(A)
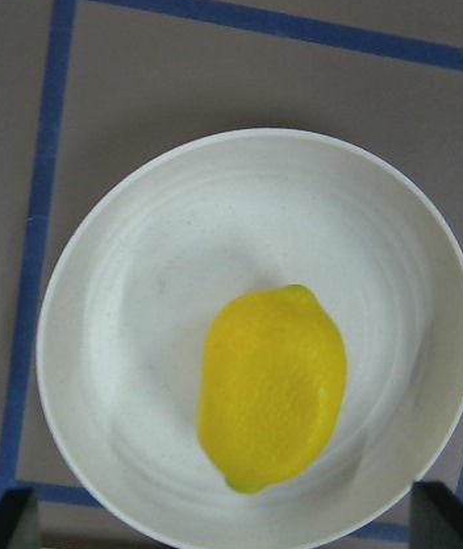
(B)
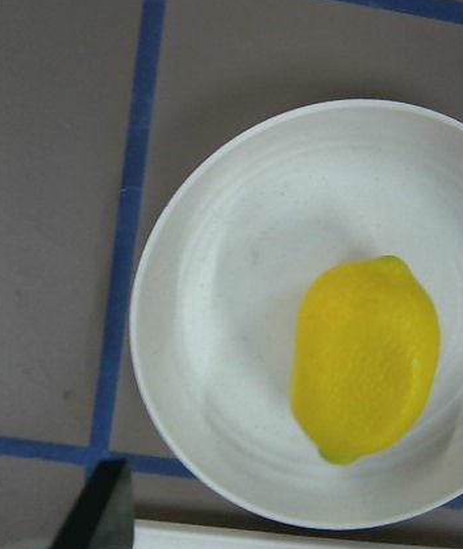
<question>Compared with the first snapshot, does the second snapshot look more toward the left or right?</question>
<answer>left</answer>
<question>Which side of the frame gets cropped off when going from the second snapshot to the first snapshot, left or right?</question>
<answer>left</answer>
